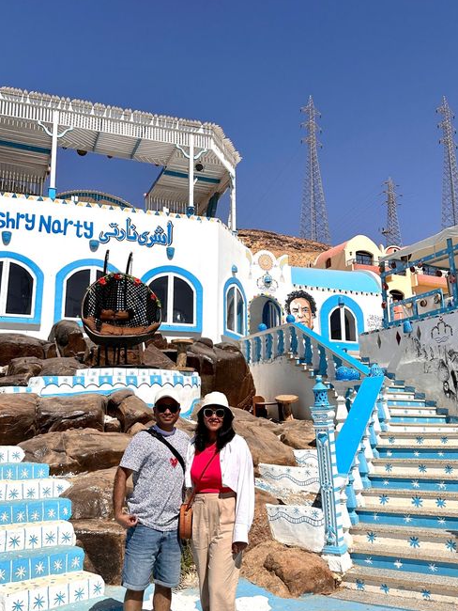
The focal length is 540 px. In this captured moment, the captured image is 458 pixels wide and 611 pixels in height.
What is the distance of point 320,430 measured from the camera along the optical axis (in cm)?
616

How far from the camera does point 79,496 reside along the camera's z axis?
5680 millimetres

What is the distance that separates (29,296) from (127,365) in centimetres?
648

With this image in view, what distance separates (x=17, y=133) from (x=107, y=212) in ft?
18.0

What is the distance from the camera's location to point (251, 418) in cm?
1047

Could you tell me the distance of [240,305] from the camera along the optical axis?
2183cm

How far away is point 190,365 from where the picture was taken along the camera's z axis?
51.3 feet

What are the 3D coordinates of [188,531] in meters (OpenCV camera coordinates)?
(-0.26, 1.42, 3.41)

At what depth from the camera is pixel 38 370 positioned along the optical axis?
12224 millimetres

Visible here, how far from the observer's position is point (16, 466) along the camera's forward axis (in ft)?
20.2

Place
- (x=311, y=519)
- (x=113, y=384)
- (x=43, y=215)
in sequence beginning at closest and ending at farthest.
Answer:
1. (x=311, y=519)
2. (x=113, y=384)
3. (x=43, y=215)

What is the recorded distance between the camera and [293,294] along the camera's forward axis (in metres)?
23.2

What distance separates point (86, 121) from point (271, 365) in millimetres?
12135

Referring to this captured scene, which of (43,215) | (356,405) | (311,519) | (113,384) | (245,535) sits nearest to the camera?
(245,535)

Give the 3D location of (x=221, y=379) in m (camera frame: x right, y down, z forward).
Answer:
(-0.20, 2.05, 15.14)

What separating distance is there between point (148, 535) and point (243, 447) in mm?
816

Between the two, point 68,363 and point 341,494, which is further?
point 68,363

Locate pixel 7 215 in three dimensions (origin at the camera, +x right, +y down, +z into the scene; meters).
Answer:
(-7.20, -2.91, 17.61)

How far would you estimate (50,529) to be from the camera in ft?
16.5

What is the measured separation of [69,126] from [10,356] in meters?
9.55

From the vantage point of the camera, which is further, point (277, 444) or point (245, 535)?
point (277, 444)

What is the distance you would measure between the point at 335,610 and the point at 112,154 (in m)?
21.0
